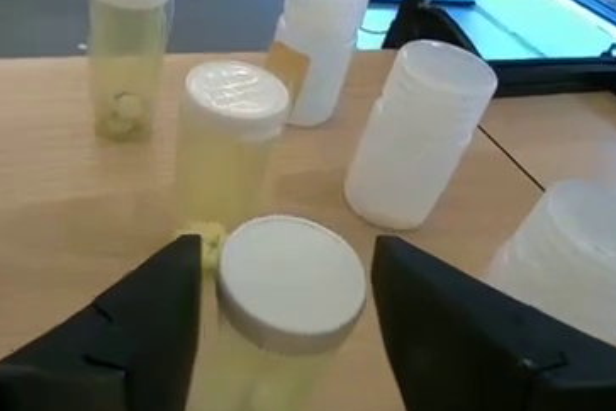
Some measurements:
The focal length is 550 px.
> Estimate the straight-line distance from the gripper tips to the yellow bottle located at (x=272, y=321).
22 millimetres.
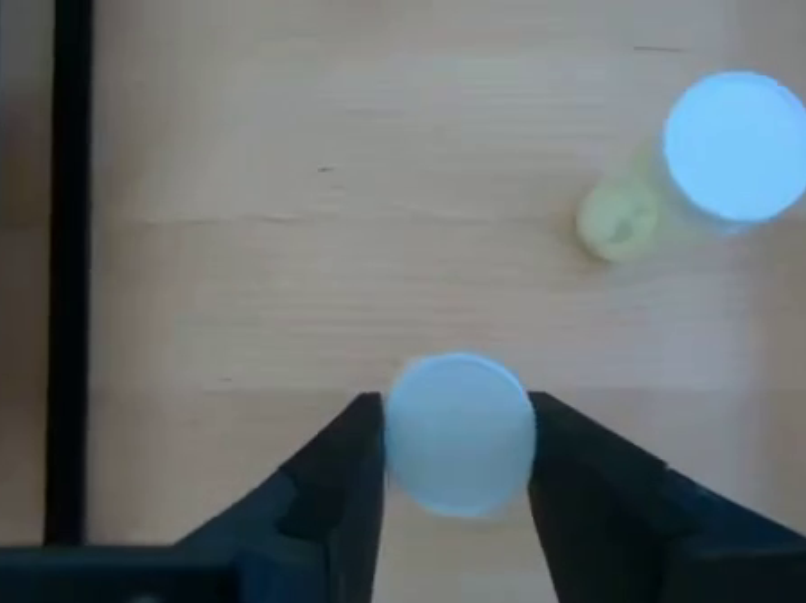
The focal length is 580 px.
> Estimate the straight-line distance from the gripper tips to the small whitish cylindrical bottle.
13 millimetres.
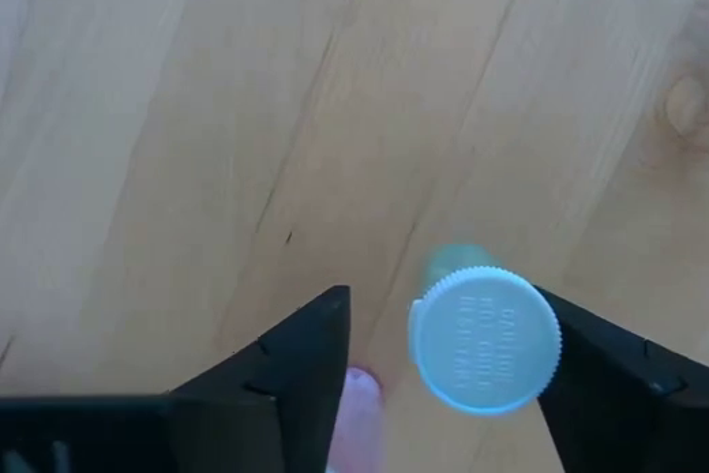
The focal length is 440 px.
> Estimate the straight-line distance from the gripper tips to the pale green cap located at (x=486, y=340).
36 millimetres.
